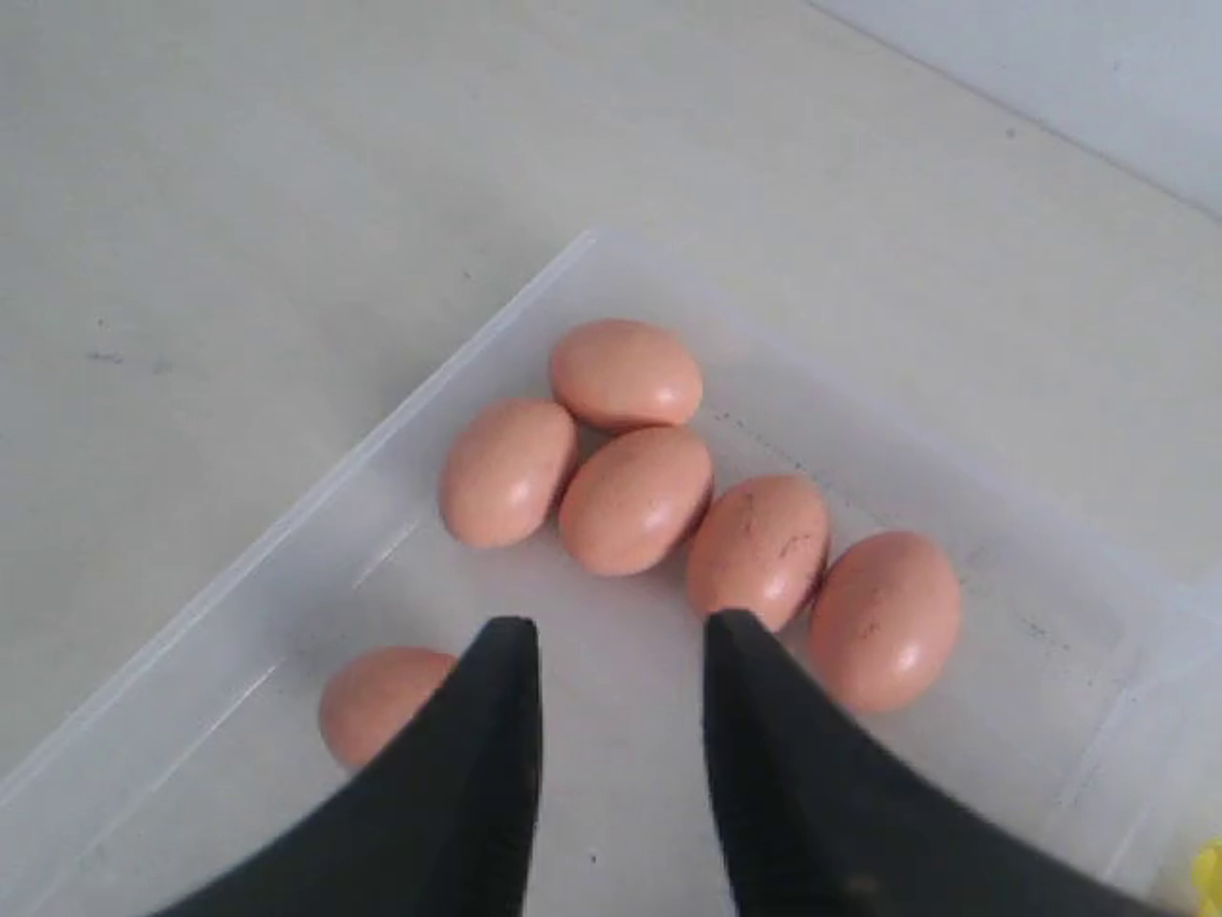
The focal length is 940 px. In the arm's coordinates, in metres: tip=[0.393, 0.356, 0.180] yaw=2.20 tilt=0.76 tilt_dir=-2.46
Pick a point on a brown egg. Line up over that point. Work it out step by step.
Brown egg: at (884, 621)
Going straight down, the gripper lands at: (632, 772)
Error right in the image ≈ 0.076 m
Error up in the image ≈ 0.040 m
Image right, in the arm's axes = (cos(yaw), sin(yaw)) = (cos(2.20), sin(2.20)) = (-0.589, 0.808)
Image up, in the arm's axes = (-sin(yaw), cos(yaw)) = (-0.808, -0.589)
Move = error right * image right + error up * image up = 0.076 * (-0.589, 0.808) + 0.040 * (-0.808, -0.589) = (-0.077, 0.038) m
New position = tip + move = (0.393, 0.356) + (-0.077, 0.038) = (0.316, 0.394) m
Distance to move = sqrt((-0.077)^2 + 0.038^2) = 0.086 m
Already lined up (within 0.02 m)? 0.086 >= 0.02, so no
